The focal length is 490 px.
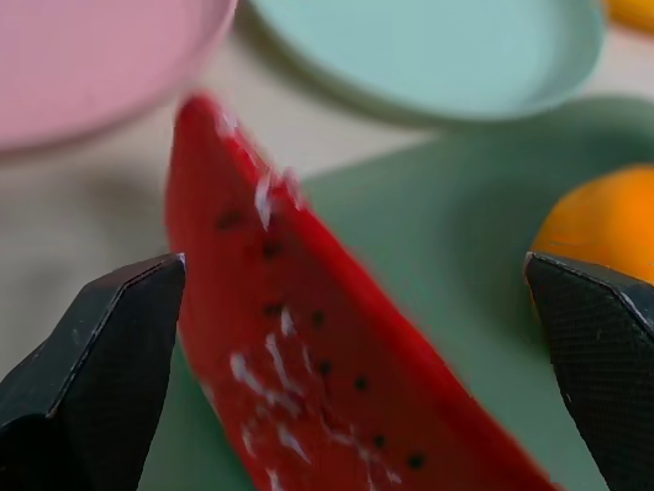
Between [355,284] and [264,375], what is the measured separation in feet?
0.137

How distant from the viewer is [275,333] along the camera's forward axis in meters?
0.118

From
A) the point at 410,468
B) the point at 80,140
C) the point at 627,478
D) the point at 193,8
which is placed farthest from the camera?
the point at 193,8

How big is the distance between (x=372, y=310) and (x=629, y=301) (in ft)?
0.144

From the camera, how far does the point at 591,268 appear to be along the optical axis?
87mm

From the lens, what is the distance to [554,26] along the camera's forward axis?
28.3 centimetres

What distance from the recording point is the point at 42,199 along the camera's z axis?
178mm

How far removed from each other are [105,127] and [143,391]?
148mm

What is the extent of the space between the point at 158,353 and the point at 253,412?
0.054 metres

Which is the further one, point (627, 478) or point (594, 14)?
point (594, 14)

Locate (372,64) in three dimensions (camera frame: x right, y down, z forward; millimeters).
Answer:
(22, -90, 239)

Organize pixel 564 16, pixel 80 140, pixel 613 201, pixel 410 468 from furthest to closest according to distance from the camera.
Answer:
pixel 564 16 → pixel 80 140 → pixel 613 201 → pixel 410 468

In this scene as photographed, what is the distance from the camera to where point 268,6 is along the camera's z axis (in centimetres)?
23.1

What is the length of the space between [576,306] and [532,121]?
18.8cm

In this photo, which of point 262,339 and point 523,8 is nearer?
point 262,339

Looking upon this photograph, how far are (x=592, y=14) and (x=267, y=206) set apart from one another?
25.5 cm

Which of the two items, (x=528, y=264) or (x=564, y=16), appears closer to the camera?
(x=528, y=264)

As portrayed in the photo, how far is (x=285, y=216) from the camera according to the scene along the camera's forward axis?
105mm

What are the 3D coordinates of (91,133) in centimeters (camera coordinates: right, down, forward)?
(-9.5, -4.5, 19.1)

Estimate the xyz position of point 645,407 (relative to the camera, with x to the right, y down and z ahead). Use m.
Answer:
(0.044, 0.022, 0.068)

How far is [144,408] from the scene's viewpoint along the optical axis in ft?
0.251

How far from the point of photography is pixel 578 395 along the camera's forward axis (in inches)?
3.34

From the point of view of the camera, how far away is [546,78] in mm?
260
